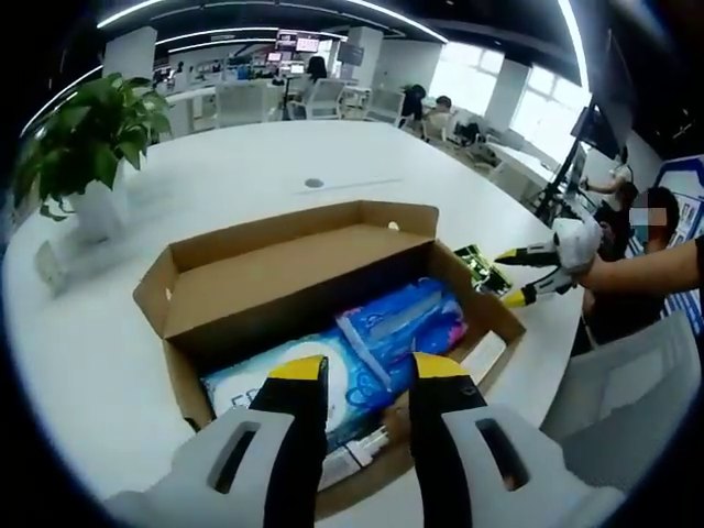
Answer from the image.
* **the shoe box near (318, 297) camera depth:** 19.8 centimetres
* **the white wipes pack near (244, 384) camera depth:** 14.0 centimetres
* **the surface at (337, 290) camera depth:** 20.8 centimetres
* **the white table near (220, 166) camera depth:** 47.4 centimetres
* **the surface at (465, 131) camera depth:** 368.5 centimetres
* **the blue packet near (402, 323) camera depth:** 21.2 centimetres
